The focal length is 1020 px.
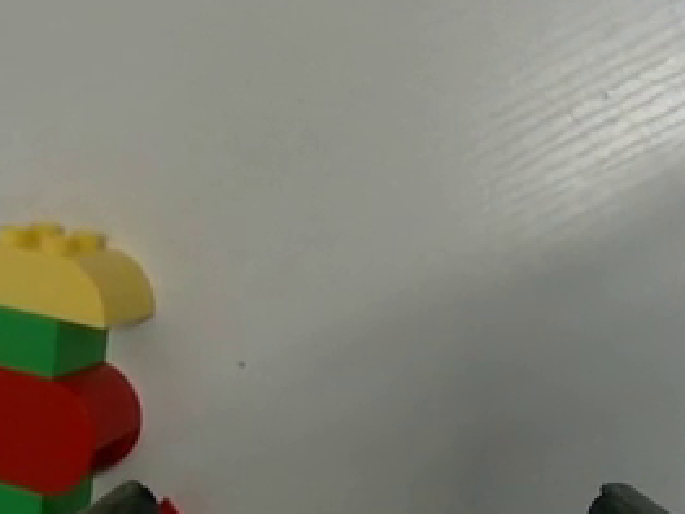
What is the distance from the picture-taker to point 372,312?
313 millimetres

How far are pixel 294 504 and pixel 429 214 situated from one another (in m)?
0.104

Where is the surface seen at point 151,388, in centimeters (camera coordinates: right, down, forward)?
(-6.3, 4.4, 33.9)

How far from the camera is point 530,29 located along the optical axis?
0.960 feet

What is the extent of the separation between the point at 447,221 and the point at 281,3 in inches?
3.24

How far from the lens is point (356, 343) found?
0.316 metres

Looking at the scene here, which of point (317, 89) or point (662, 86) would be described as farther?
point (317, 89)

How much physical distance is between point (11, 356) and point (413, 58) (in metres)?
0.153

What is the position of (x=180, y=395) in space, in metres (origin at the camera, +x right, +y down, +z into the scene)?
(-0.053, 0.046, 0.336)

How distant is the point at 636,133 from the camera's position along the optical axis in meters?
0.286

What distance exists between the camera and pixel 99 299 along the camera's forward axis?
308 millimetres

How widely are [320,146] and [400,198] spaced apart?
0.029m

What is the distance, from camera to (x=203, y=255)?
0.329 m

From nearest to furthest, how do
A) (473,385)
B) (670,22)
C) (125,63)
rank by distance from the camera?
(670,22)
(473,385)
(125,63)

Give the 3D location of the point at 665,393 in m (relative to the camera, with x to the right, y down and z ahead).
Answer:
(0.093, 0.039, 0.289)

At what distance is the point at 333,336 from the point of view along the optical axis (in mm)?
318

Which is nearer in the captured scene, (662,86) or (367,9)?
(662,86)

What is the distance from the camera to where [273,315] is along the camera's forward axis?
1.062 ft

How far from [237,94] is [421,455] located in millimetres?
125

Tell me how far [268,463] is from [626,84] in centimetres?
16.0

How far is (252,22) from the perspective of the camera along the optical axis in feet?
1.041

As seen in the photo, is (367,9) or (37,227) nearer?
(367,9)

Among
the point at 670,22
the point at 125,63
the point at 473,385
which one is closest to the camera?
the point at 670,22
